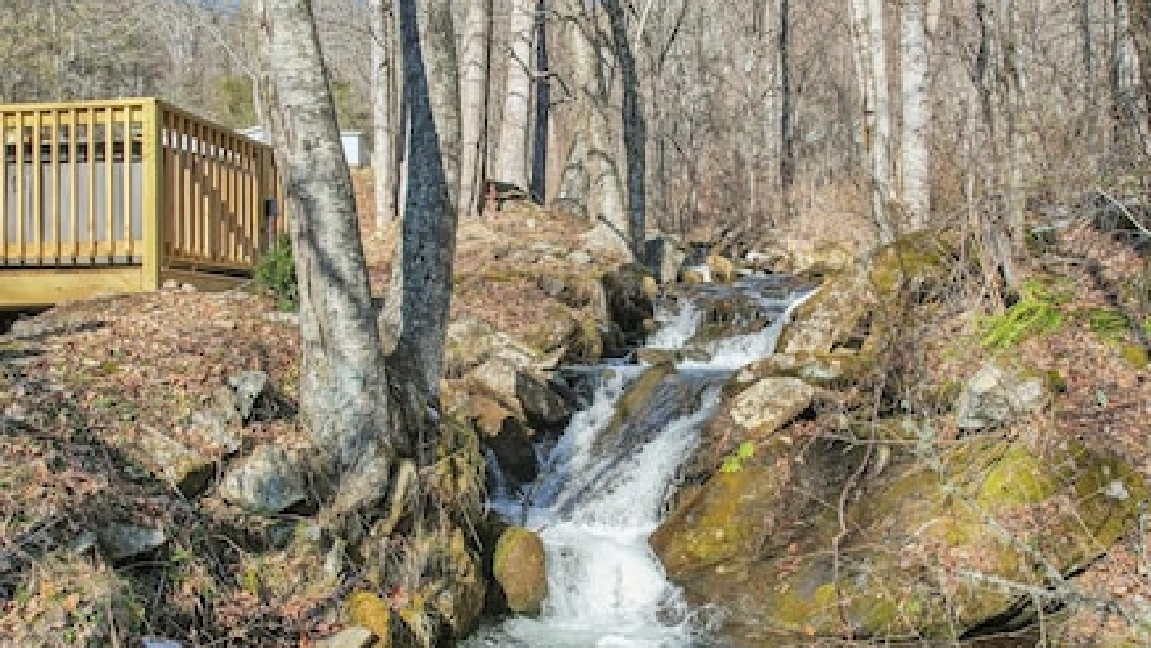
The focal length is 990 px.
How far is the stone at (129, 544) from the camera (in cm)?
505.5
